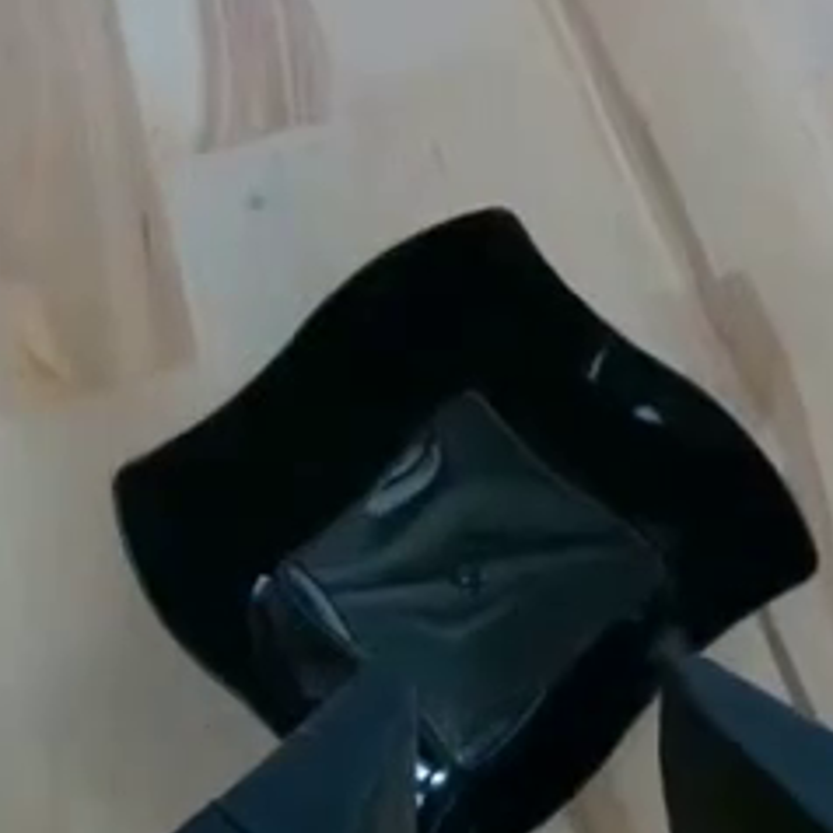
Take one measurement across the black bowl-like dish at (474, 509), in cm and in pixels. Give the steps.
Actual size ≈ 8.5 cm
Edge pixels: (260, 716), (644, 354)
Size in the image = √((644 − 260)² + (716 − 354)²) = 528 px
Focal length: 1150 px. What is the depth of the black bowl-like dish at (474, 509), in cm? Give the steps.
Depth = focal length × actual size ÷ size in the image = 1150 × 8.5 ÷ 528 = 18.5 cm
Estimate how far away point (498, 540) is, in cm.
18.5
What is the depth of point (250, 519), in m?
0.19
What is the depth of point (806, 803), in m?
0.07
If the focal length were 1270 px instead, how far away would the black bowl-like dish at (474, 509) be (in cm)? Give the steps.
Depth = focal length × actual size ÷ size in the image = 1270 × 8.5 ÷ 528 = 20.4 cm
